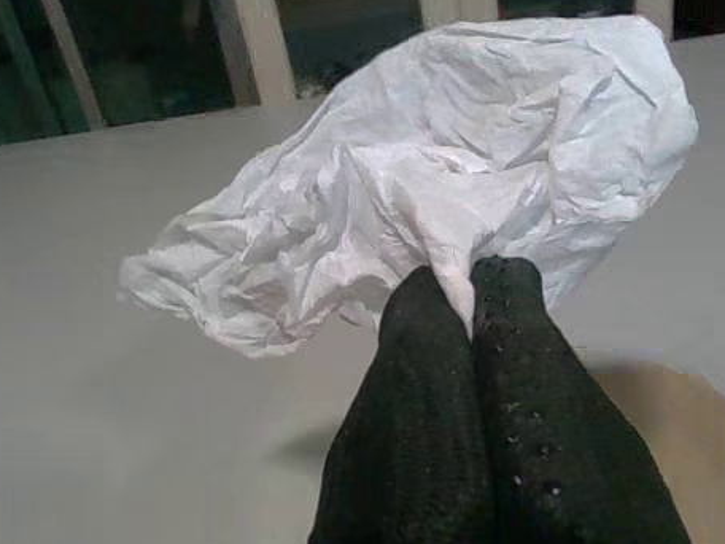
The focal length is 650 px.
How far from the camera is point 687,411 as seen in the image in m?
0.199

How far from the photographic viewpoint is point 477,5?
0.983m

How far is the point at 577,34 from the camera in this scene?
0.118 m

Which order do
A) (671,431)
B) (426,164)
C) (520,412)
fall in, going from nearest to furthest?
(520,412) < (426,164) < (671,431)

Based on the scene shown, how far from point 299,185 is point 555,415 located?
85 millimetres

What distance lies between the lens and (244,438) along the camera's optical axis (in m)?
0.238

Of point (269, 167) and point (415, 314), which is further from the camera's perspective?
point (269, 167)

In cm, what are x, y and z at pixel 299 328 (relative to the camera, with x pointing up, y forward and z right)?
(-1.1, 13.4, -1.3)

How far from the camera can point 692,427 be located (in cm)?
19.3

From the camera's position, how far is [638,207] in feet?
0.370

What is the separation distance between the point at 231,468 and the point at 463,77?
159 mm

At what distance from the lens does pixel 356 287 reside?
122mm

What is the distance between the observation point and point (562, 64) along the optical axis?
0.117m

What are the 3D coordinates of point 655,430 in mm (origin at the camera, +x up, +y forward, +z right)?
(-48, 192, 90)

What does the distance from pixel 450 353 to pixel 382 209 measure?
4.9 cm

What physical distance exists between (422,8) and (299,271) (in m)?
0.956

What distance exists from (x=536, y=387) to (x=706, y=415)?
16.2 centimetres

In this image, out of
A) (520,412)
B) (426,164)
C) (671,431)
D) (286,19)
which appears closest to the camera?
(520,412)

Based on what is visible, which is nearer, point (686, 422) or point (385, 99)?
point (385, 99)

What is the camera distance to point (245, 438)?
0.781 ft

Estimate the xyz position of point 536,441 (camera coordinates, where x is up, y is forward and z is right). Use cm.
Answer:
(-1.6, 6.2, 1.7)

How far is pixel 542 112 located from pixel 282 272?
6.1 cm

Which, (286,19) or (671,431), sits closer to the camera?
(671,431)
